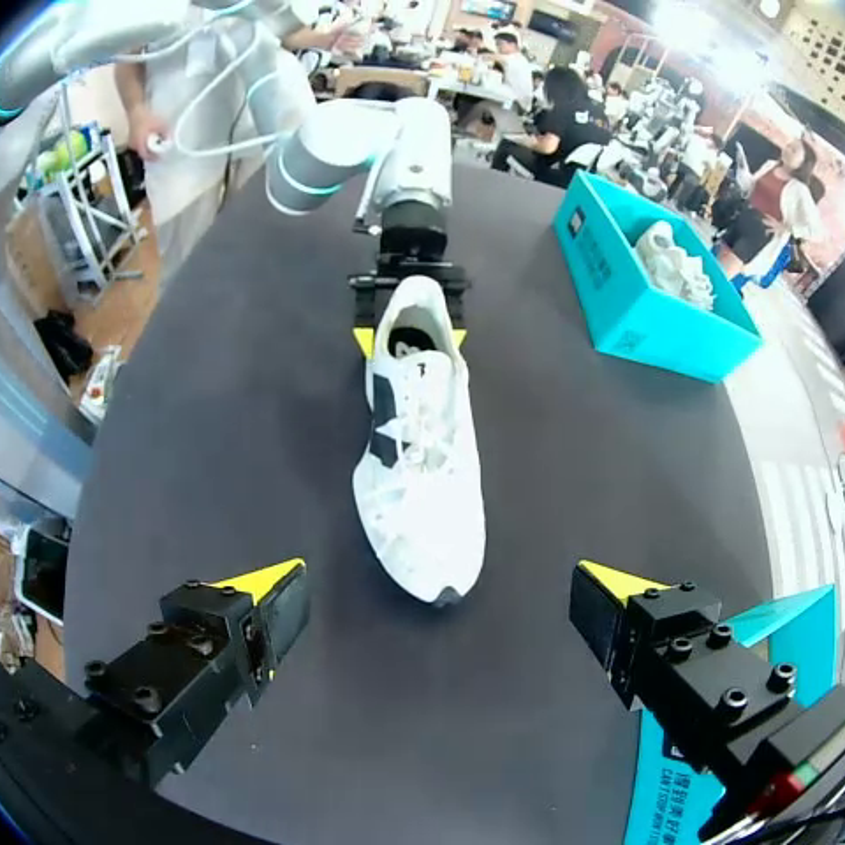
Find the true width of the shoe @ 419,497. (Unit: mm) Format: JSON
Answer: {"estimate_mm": 90}
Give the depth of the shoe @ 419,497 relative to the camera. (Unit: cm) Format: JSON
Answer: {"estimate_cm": 28.1}
